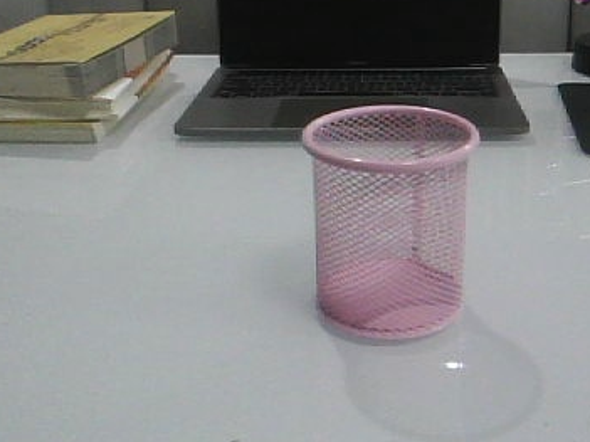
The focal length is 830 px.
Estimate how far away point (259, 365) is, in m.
0.408
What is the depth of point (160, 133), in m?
0.726
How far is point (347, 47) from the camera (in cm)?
88.2
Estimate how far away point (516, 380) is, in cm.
39.4
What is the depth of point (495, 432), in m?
0.361
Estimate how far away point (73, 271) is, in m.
0.496
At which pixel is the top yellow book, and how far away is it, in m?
(66, 59), 0.696 m
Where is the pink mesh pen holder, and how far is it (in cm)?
(392, 182), 38.5 cm
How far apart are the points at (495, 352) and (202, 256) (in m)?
0.200
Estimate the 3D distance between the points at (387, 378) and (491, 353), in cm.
5.6
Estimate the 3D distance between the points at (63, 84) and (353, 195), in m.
0.393
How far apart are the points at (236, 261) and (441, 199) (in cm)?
16.8
